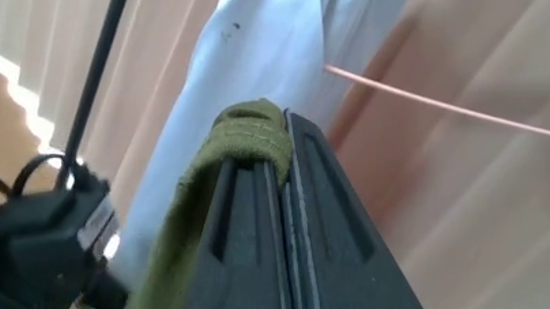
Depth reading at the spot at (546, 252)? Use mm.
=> ~519 millimetres
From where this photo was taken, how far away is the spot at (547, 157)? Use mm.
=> ~500 millimetres
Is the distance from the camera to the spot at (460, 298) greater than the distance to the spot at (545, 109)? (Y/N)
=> Y
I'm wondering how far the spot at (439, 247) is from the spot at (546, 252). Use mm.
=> ~116 millimetres
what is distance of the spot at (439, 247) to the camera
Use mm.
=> ~587 millimetres
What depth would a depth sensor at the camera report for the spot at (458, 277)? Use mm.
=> ~578 millimetres
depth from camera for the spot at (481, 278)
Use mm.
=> ~563 millimetres
